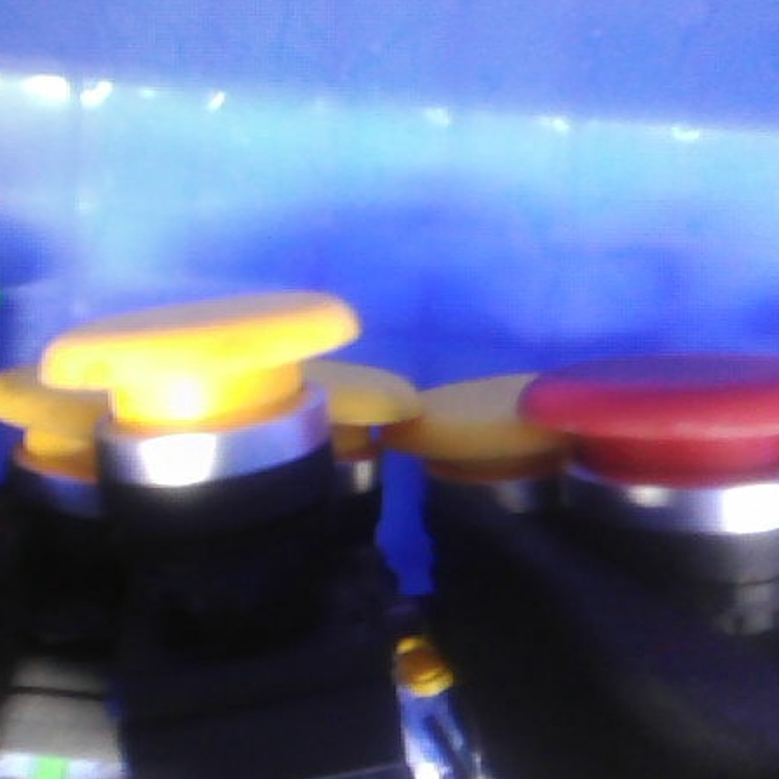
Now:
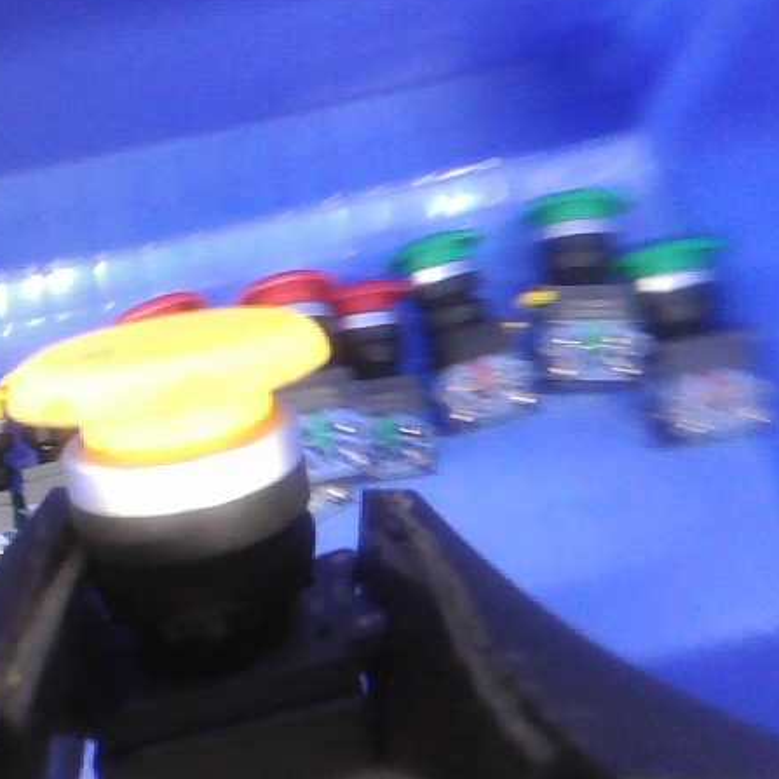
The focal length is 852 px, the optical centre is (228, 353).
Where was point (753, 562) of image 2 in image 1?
out of view
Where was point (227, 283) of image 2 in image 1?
[726, 259]
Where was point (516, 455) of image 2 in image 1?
out of view
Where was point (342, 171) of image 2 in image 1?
out of view
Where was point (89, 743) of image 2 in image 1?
on the gripper
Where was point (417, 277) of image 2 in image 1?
out of view
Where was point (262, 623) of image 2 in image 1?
on the gripper
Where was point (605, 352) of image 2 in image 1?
out of view
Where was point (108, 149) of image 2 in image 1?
out of view
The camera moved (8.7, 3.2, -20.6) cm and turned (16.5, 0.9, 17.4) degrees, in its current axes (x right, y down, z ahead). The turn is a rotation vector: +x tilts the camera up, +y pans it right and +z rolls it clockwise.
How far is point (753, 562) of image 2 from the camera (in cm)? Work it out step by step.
In image 1: out of view, so can't triangulate
Depth by eye ≈ 33.6 cm
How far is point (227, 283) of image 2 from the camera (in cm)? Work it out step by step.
In image 1: (726, 259)
Lens distortion: small
Without the rotation = (726, 259) rotated by (-16.5, -0.9, -17.4) degrees = (688, 361)
Parallax in x = 688 − 227 = 461 px
Pixels from centre = 688 − 228 = 460 px
Depth = (focal length × move right − pixels from centre × move ahead) / parallax = (852 × 8.7 − 460 × (-20.6)) / 461 = (7412.4 − (-9476)) / 461 = 16888.4 / 461 = 36.6 cm
